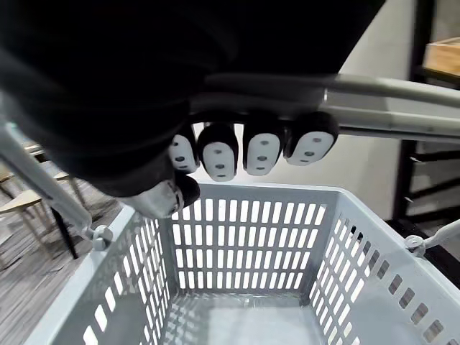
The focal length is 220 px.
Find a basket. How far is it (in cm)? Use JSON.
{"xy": [261, 264], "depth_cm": 33.4}
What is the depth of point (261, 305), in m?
0.343
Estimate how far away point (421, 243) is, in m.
0.167
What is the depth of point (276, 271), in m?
0.342
